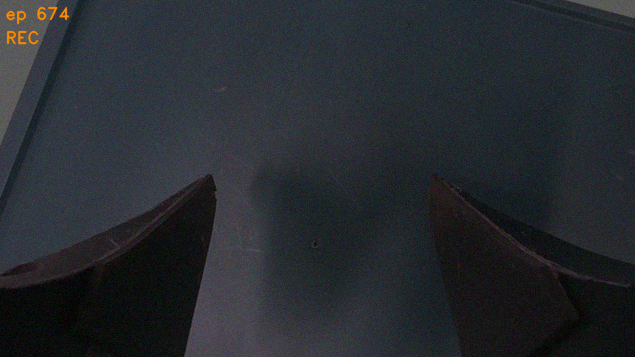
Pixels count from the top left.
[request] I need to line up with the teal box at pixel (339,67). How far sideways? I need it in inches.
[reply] 0.3 in to the right
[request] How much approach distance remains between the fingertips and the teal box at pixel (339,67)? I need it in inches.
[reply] 1.8 in
